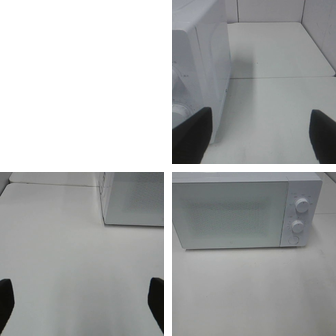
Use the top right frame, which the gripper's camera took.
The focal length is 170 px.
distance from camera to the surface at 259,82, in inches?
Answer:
21.5 in
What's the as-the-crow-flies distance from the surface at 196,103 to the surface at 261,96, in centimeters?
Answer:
23.6 cm
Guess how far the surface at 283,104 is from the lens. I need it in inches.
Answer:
18.4 in
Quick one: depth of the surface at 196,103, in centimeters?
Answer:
28.8 cm
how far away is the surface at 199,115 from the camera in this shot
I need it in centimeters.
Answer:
10.2 cm
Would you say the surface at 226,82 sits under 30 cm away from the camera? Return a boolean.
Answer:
false
